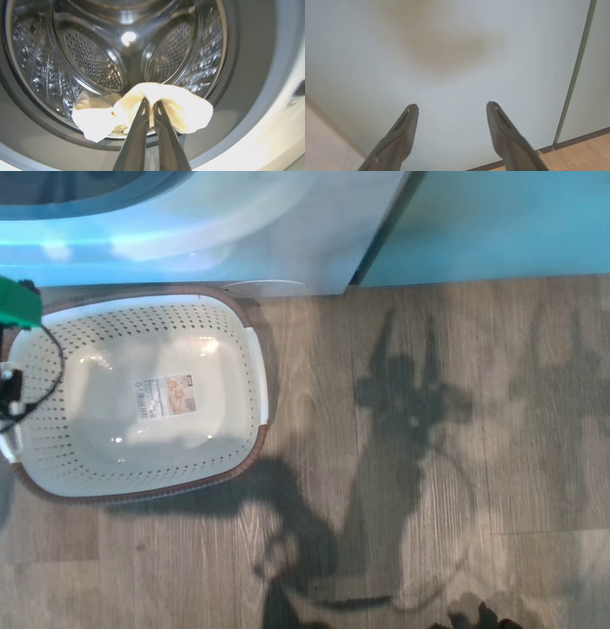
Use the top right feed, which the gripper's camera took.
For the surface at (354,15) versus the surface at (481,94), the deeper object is the surface at (481,94).
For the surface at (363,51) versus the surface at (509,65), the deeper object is the surface at (509,65).
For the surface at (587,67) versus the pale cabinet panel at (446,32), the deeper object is the surface at (587,67).
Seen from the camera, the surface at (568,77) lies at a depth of 30.4 centimeters.
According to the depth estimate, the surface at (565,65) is 28.5 centimeters from the camera.
